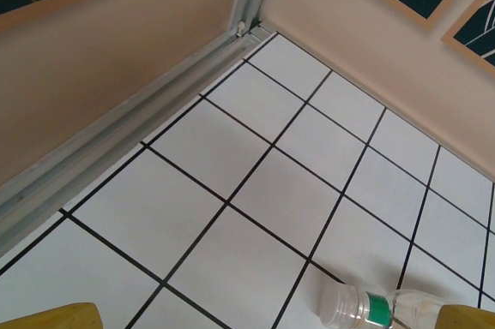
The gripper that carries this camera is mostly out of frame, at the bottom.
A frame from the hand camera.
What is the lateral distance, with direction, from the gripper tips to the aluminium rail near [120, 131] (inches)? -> Left by 5.7 inches
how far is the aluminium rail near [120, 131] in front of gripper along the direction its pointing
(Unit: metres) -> 0.262 metres
